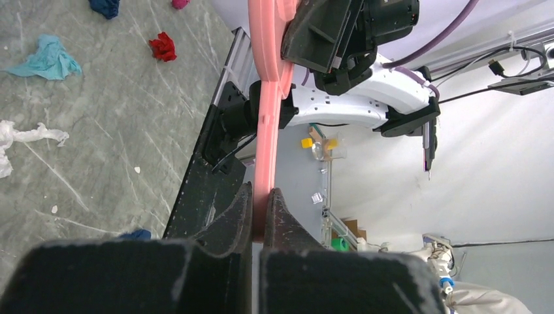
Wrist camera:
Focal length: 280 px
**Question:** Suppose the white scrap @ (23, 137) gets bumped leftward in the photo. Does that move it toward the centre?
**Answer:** No.

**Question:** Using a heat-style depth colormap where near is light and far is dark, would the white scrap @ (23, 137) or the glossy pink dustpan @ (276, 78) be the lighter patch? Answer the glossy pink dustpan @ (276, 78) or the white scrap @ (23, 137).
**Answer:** The glossy pink dustpan.

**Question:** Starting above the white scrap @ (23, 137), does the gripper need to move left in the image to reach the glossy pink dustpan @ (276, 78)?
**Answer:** No.

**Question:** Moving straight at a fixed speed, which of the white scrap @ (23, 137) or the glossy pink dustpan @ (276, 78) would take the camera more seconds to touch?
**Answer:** The white scrap.

